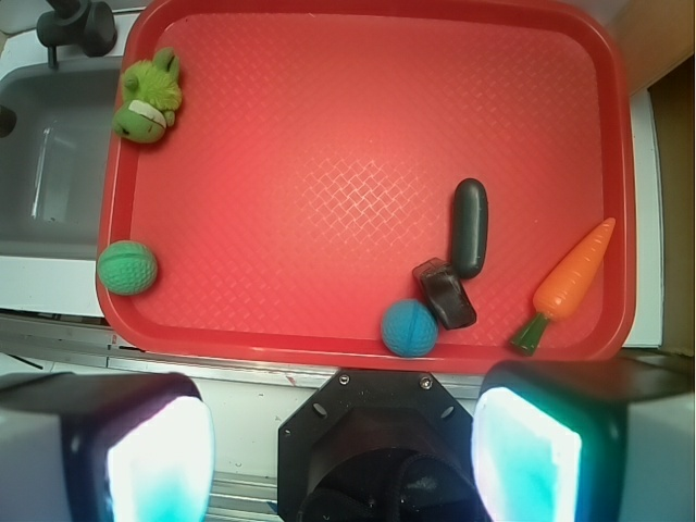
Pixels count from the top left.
Operator: Depth of the point at 363,215 from the viewer? Tell me briefly.
Robot: 28.7 cm.
Operator: For the log: distance between the point at 57,112 and the point at 644,194? Tell me briefly.
Robot: ~53.0 cm
Operator: Depth estimate for the point at 610,81, please. Tell me briefly.
Robot: Looks like 27.7 cm.
Operator: Could you estimate how far the point at 644,194 is from the camera? Tell me briefly.
Robot: That's 28.0 cm.
Operator: Estimate depth: the point at 57,112. Tell me briefly.
Robot: I'd say 31.4 cm.
Operator: Straight-line distance, the point at 363,215 to the point at 106,24? Tell me briefly.
Robot: Just about 29.4 cm.
